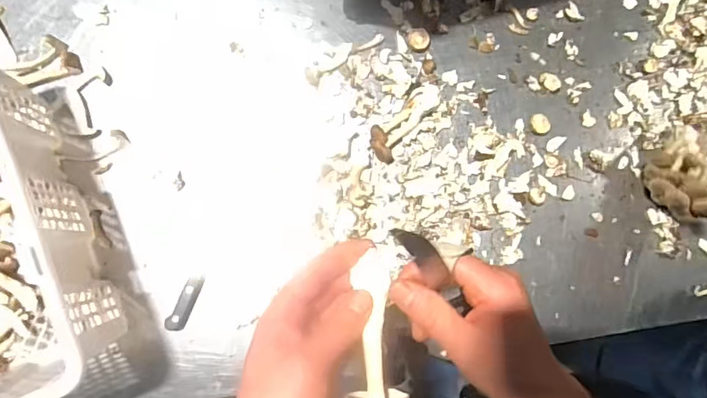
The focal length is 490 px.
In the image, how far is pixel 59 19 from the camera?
2.066 ft

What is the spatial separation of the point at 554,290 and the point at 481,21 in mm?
369

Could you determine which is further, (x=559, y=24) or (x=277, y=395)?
(x=559, y=24)

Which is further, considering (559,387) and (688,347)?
(688,347)

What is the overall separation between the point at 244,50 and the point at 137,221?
0.821 ft

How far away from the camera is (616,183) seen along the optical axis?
0.638 metres

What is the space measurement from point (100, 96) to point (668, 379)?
2.778 feet

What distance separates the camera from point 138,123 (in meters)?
0.617

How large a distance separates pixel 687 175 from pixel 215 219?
22.65 inches

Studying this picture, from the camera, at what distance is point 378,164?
620 millimetres

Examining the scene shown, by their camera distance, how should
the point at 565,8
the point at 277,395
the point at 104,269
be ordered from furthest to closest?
the point at 565,8 > the point at 104,269 > the point at 277,395

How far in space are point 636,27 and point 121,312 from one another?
0.771m

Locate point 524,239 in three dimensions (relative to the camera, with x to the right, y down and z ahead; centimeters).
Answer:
(21.8, 5.2, 62.0)

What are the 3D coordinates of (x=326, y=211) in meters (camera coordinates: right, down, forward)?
(-0.033, 0.015, 0.606)

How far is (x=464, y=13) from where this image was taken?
0.655 metres

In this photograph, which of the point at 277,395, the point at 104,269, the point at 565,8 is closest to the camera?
the point at 277,395

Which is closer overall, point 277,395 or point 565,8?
point 277,395

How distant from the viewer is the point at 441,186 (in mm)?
621

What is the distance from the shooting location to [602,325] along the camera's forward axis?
2.030 feet

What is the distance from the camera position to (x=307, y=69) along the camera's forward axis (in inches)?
24.75

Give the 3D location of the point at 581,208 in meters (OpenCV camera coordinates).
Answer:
(0.297, 0.012, 0.629)

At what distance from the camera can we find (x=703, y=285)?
62.4 cm

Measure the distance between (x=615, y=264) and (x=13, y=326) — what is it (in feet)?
2.397
